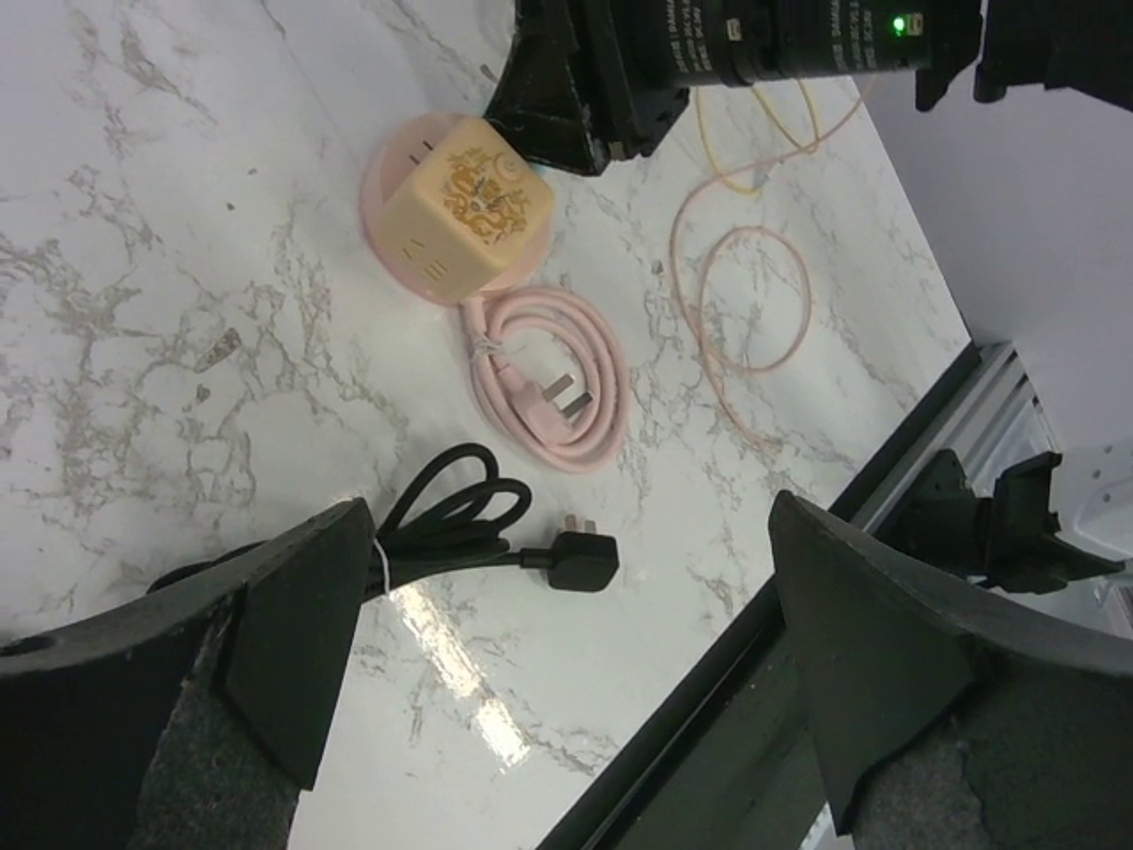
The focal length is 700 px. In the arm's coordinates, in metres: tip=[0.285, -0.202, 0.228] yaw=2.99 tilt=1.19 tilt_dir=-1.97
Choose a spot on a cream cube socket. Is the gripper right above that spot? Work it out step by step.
Cream cube socket: at (466, 220)
Going straight down, the gripper lands at: (335, 561)
Offset right in the picture ≈ 0.023 m
Offset up in the picture ≈ 0.140 m
Picture right, in the arm's axes = (cos(yaw), sin(yaw)) = (cos(2.99), sin(2.99)) = (-0.989, 0.151)
Picture up, in the arm's axes = (-sin(yaw), cos(yaw)) = (-0.151, -0.989)
Move = offset right · picture right + offset up · picture up = 0.023 · (-0.989, 0.151) + 0.140 · (-0.151, -0.989) = (-0.044, -0.135) m
New position = tip + move = (0.285, -0.202) + (-0.044, -0.135) = (0.241, -0.337) m
Length of the move = √((-0.044)² + (-0.135)²) = 0.142 m
Lined up (within 0.02 m)? 0.142 ≥ 0.02, so no
